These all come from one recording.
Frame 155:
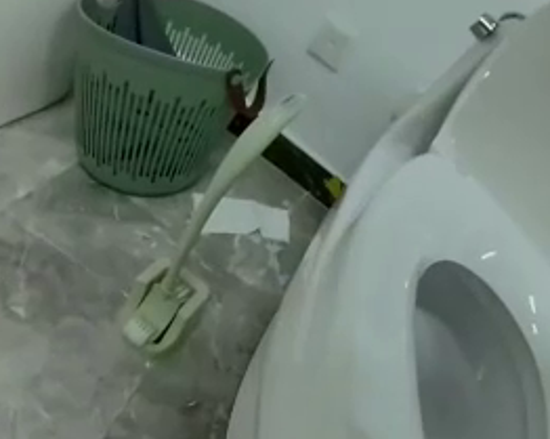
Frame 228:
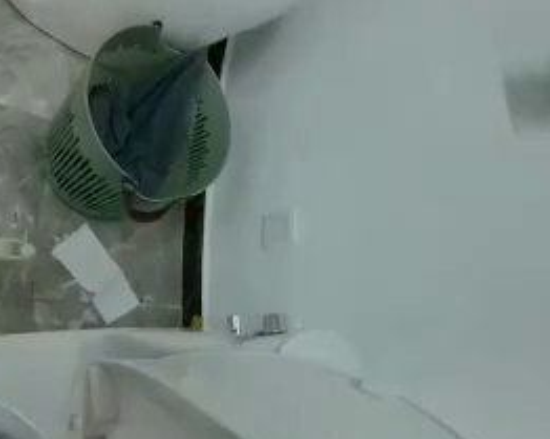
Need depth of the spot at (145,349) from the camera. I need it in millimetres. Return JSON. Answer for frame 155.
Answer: {"answer_mm": 456}
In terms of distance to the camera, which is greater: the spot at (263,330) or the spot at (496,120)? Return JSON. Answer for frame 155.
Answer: {"answer": "spot at (263,330)"}
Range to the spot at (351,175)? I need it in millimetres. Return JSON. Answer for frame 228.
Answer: {"answer_mm": 692}
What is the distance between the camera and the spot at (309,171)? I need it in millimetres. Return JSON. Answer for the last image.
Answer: {"answer_mm": 768}
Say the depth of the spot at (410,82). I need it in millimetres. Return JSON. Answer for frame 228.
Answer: {"answer_mm": 671}
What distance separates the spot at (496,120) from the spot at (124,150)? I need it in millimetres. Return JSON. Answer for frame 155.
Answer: {"answer_mm": 603}
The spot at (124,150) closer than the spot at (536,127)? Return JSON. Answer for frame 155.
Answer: {"answer": false}
